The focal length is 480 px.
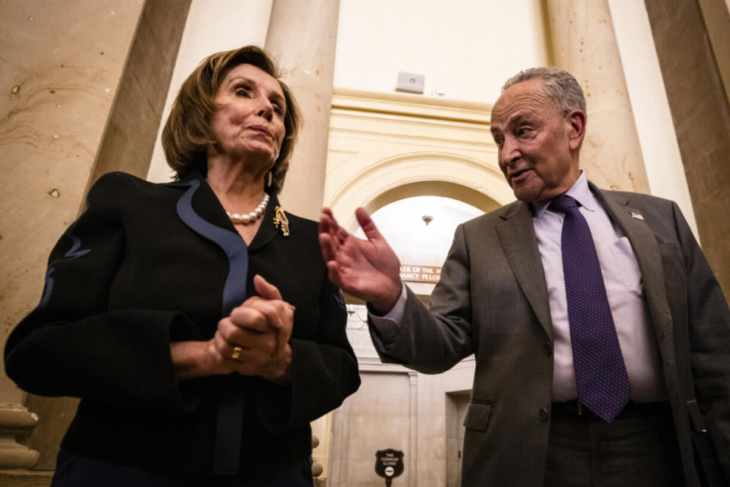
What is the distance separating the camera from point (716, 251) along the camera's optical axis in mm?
3145

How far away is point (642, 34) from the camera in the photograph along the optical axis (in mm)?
4270

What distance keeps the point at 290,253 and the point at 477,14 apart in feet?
15.3

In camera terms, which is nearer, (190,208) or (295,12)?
(190,208)

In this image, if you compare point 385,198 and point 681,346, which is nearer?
point 681,346

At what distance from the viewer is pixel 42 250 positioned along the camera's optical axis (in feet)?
6.08

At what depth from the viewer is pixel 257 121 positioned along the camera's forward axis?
4.41 ft

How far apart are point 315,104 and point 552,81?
6.64 ft

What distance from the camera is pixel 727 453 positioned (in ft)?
4.35

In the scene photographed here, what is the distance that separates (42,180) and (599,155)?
10.8ft

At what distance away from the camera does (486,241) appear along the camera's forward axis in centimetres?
174

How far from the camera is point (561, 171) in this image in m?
1.75

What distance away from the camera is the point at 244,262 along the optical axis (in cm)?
107

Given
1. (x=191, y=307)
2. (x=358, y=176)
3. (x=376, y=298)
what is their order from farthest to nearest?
(x=358, y=176)
(x=376, y=298)
(x=191, y=307)

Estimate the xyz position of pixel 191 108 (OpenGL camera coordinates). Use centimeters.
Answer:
(-51, 40, -141)

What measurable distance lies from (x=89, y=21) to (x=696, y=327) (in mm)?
2800

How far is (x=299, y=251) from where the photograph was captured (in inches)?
49.5

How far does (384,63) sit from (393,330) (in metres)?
3.96

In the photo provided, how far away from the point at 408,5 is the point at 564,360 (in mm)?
4483

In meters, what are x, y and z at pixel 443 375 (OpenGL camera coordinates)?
(1.73, -2.89, -10.51)

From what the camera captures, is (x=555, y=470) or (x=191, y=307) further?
(x=555, y=470)

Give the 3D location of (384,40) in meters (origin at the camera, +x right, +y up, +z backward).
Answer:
(0.19, 2.02, -4.75)

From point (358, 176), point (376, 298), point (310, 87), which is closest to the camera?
point (376, 298)
